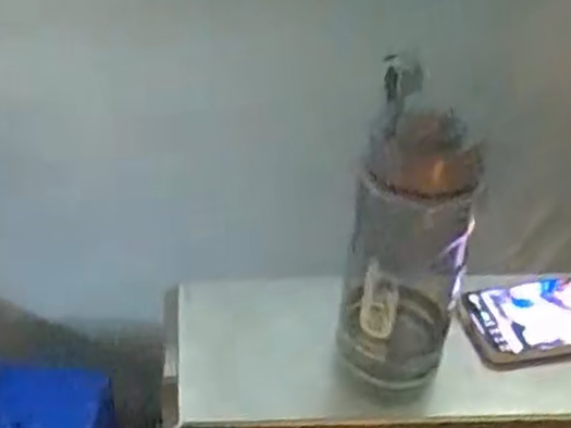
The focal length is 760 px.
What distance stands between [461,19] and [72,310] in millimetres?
1138

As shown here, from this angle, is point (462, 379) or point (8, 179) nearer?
point (462, 379)

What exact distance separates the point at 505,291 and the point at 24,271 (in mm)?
987

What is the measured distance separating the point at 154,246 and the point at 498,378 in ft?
2.704

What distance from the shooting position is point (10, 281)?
1.439 meters

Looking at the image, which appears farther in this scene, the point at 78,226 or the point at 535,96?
the point at 78,226

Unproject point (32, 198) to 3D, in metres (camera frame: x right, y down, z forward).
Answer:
(-0.441, -0.027, 1.281)

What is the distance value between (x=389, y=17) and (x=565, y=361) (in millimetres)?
342

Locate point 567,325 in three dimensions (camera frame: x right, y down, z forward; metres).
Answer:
(0.243, 0.097, 0.716)

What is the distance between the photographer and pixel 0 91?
1029mm

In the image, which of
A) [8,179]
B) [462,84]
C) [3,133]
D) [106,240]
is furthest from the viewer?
[106,240]

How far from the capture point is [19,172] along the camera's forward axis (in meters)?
1.248

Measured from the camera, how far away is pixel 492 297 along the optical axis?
739 millimetres

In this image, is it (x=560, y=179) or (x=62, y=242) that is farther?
(x=62, y=242)

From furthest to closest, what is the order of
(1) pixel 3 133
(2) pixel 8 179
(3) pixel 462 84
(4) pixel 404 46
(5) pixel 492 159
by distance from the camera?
(2) pixel 8 179, (1) pixel 3 133, (5) pixel 492 159, (3) pixel 462 84, (4) pixel 404 46

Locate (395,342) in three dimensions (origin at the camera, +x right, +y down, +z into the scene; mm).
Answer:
(95, 114, 697)

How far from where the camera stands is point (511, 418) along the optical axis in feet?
2.154

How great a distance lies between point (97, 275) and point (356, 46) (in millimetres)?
1021

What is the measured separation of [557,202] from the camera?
2.627 feet

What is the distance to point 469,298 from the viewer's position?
2.419ft

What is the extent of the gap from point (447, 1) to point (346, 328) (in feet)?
0.884

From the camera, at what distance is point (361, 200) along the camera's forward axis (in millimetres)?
568

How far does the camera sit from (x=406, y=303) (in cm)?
71.5
